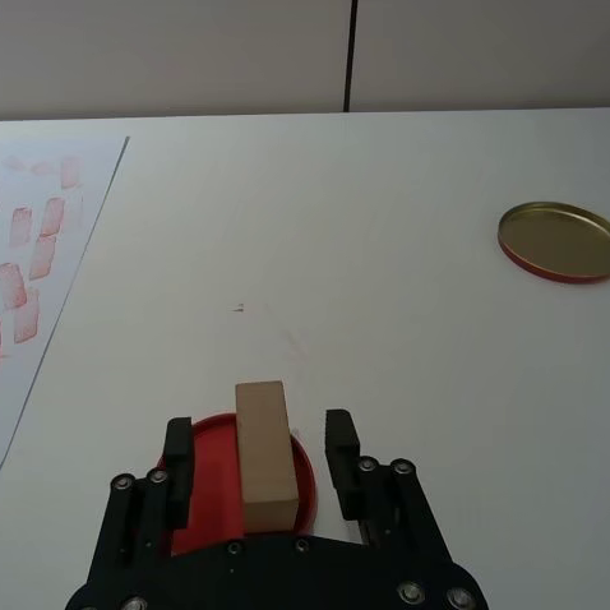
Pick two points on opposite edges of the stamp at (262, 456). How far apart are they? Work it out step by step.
True size ~ 1.7 cm
Edges: (238, 458), (292, 455)
Size in pixels = sqrt((292 - 238)**2 + (458 - 455)**2) = 54 px
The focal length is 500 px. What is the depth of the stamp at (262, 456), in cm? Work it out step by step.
Depth = focal length * true size / size in pixels = 500 * 1.7 / 54 = 15.7 cm
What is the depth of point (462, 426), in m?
0.22
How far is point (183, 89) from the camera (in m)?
0.41
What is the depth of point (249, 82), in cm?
40.1
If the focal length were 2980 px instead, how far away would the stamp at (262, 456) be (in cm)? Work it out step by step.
Depth = focal length * true size / size in pixels = 2980 * 1.7 / 54 = 93.8 cm
